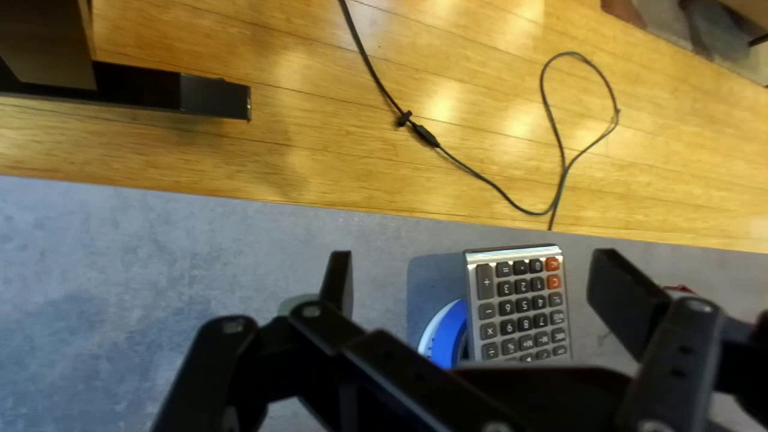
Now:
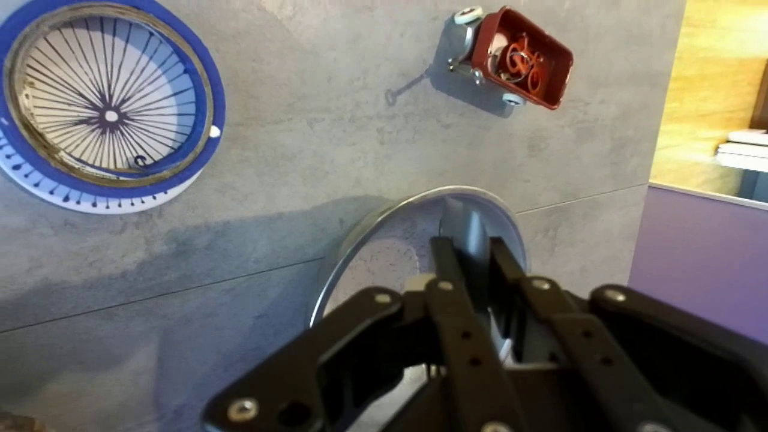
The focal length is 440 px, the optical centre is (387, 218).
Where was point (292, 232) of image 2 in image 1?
out of view
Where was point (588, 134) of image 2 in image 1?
hidden
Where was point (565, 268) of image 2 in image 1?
out of view
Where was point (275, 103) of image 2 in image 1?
hidden
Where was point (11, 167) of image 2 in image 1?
hidden
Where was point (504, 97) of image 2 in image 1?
hidden
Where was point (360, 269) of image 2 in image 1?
out of view
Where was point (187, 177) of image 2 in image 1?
hidden
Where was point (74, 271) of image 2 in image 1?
out of view
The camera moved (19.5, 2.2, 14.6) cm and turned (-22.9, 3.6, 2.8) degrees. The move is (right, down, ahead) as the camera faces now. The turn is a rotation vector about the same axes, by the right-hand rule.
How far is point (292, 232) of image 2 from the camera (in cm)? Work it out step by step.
In image 1: out of view, so can't triangulate
Depth ≈ 31.8 cm
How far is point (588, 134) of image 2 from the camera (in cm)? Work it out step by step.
In image 1: hidden, so can't triangulate
Depth ≈ 48.7 cm
